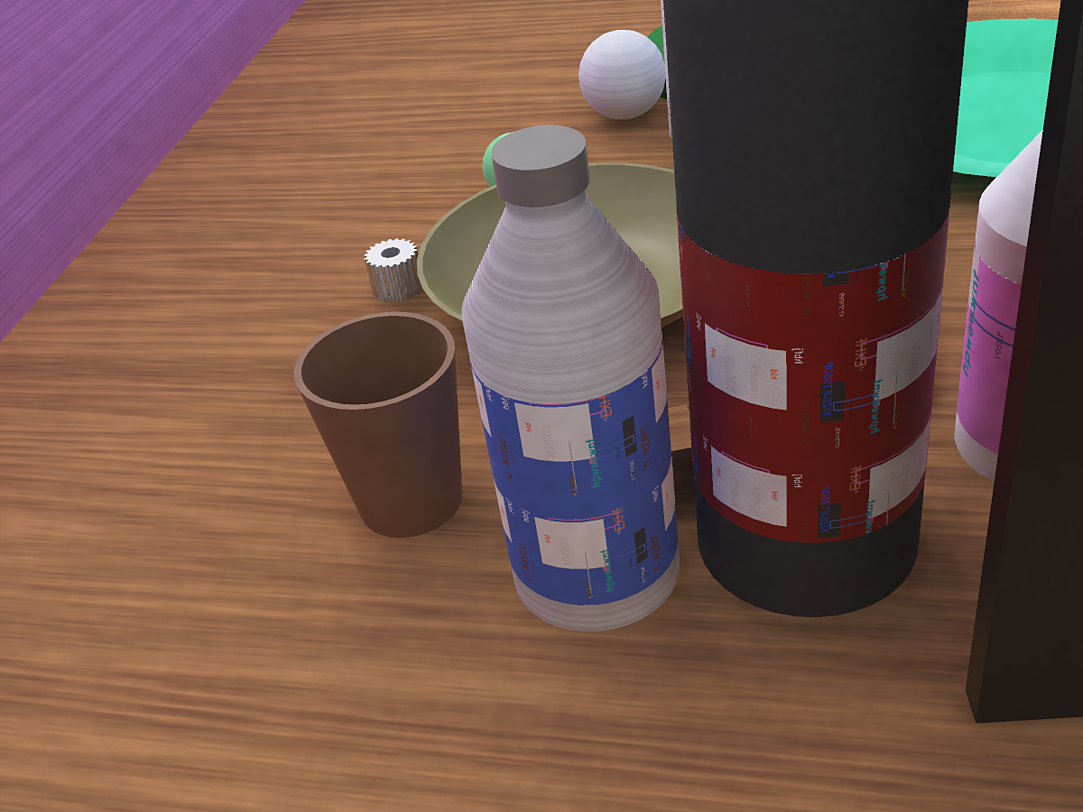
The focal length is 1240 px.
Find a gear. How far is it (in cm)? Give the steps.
Position in the image: (393, 270)
Edge pixels: (387, 240), (402, 299)
Size in the image = √((402 − 387)² + (299 − 240)²) = 61 px
Physical size ≈ 3.4 cm
Distance = focal length × physical size ÷ size in the image = 1240 × 3.4 ÷ 61 = 69.1 cm
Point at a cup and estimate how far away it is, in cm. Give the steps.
Position in the image: (393, 436)
Edge pixels: (372, 314), (383, 535)
Size in the image = √((383 − 372)² + (535 − 314)²) = 221 px
Physical size ≈ 9.5 cm
Distance = focal length × physical size ÷ size in the image = 1240 × 9.5 ÷ 221 = 53.3 cm
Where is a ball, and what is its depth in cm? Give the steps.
Position in the image: (622, 74)
Edge pixels: (622, 30), (622, 119)
Size in the image = 119 − 30 = 89 px
Physical size ≈ 5.5 cm
Distance = focal length × physical size ÷ size in the image = 1240 × 5.5 ÷ 89 = 76.6 cm
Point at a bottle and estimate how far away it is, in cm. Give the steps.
Position in the image: (572, 393)
Edge pixels: (476, 386), (665, 370)
Size in the image = √((665 − 476)² + (386 − 370)²) = 190 px
Physical size ≈ 6.5 cm
Distance = focal length × physical size ÷ size in the image = 1240 × 6.5 ÷ 190 = 42.4 cm
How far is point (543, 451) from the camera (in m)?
0.424
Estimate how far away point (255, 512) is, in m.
0.559
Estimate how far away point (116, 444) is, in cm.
61.1
